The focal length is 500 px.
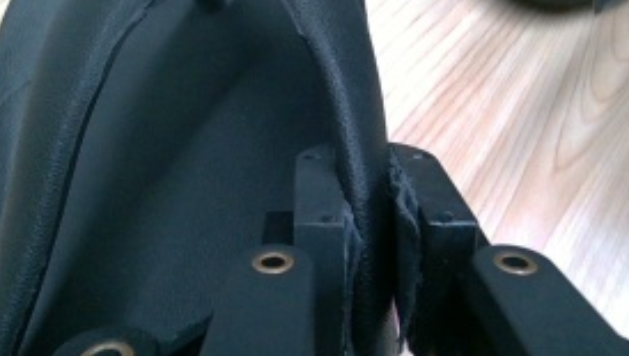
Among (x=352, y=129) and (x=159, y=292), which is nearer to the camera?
(x=352, y=129)

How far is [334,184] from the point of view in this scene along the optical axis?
0.090 meters

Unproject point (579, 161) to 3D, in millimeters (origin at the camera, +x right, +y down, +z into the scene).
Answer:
(113, -7, 211)

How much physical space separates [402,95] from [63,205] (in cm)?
14.5

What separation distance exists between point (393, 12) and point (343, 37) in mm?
137

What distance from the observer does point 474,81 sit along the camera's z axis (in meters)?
0.213

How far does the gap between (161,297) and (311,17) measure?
7.3cm

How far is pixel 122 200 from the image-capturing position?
12.1 centimetres

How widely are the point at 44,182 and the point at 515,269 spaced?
3.08 inches

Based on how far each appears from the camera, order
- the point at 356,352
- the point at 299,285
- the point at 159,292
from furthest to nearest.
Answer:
the point at 159,292 → the point at 356,352 → the point at 299,285

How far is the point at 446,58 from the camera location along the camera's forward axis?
0.702ft

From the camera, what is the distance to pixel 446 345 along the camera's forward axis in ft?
0.269

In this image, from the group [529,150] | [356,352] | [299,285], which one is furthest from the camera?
[529,150]

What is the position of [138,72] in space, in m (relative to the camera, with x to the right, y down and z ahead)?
(-0.046, -0.028, 0.131)

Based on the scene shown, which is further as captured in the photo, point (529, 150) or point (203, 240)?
point (529, 150)

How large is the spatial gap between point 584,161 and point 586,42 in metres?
0.064

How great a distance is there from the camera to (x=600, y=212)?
0.204m

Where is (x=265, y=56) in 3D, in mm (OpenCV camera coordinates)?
(-14, -34, 139)

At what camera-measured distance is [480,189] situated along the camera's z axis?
0.641 ft

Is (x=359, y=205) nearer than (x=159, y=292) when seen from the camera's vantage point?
Yes

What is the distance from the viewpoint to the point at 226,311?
6.4 centimetres

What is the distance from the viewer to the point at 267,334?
0.197 feet
